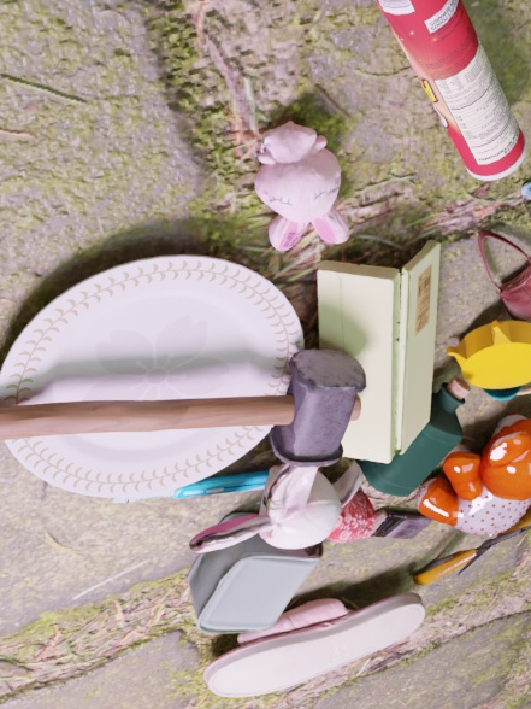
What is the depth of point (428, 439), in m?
1.054
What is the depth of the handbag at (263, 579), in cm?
112.0
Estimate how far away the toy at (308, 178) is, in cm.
80.6
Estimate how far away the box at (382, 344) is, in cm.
94.9
